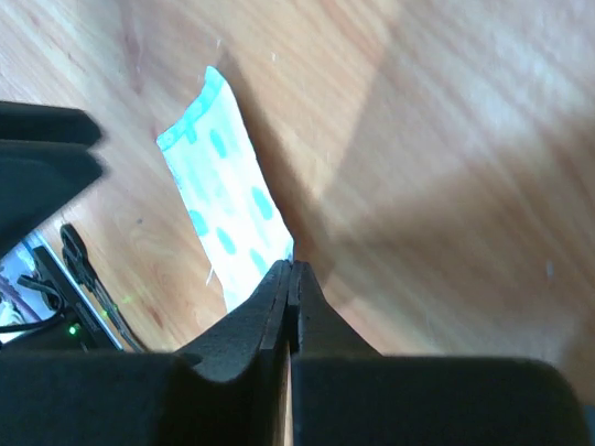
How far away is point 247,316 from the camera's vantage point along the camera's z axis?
9.7cm

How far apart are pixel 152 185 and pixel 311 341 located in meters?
0.16

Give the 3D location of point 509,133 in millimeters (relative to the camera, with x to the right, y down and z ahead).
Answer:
(42, -18, 92)

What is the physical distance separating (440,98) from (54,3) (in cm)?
20.6

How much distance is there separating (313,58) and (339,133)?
0.02 m

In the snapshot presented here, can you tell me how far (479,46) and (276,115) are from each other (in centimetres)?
6.6

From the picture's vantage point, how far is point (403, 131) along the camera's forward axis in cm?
11.0

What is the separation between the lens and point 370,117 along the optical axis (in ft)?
0.38

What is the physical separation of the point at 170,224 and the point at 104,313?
201mm

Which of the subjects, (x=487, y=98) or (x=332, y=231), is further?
(x=332, y=231)

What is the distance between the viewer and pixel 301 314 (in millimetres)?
97

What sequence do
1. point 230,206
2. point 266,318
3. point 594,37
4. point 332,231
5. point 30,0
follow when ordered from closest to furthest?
point 594,37
point 266,318
point 332,231
point 230,206
point 30,0

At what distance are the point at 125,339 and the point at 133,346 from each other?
2.0 centimetres

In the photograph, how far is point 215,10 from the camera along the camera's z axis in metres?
0.14

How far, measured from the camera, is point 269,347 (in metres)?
0.08

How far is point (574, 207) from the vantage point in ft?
0.29

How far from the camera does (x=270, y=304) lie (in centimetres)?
10.4

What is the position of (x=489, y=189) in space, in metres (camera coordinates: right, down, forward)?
(0.041, -0.007, 0.100)

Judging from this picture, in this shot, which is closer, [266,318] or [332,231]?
[266,318]

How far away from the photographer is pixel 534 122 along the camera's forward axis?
8.7 cm

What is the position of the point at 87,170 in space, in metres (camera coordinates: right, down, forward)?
(-0.068, -0.017, 0.156)

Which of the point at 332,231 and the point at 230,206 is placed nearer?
the point at 332,231

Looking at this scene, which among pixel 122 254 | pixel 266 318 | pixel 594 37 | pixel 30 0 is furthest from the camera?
pixel 122 254
